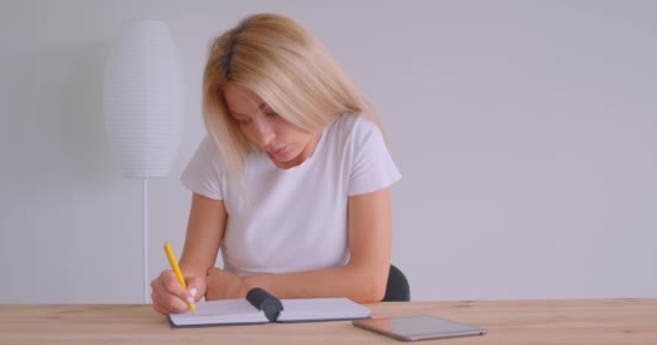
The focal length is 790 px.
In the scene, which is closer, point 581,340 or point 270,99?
point 581,340

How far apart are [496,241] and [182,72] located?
5.11 feet

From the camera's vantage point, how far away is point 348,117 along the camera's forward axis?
200cm

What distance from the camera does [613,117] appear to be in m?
3.48

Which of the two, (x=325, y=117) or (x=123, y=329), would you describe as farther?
(x=325, y=117)

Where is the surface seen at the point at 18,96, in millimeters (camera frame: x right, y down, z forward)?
(-1377, -337, 3484)

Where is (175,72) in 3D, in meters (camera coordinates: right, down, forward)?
(-0.63, -0.41, 3.24)

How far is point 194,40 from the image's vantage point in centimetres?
350

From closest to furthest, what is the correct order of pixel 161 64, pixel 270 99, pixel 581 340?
pixel 581 340 < pixel 270 99 < pixel 161 64

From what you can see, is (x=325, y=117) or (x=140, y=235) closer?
(x=325, y=117)

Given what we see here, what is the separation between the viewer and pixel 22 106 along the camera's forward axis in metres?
3.49

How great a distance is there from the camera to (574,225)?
11.5 feet

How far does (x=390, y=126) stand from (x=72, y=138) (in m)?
1.41

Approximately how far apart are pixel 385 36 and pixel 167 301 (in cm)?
230

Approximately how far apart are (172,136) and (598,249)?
1.92m

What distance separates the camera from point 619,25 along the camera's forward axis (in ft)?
11.4

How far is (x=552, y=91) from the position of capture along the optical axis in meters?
3.48

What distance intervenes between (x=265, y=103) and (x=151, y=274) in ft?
6.36

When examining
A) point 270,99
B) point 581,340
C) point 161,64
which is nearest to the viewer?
point 581,340

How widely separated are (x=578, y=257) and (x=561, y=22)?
1041 millimetres

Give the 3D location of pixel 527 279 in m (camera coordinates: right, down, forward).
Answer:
(0.88, 0.47, 3.52)

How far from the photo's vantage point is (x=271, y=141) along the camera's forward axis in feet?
6.06

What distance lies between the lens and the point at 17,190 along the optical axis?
3.50 m
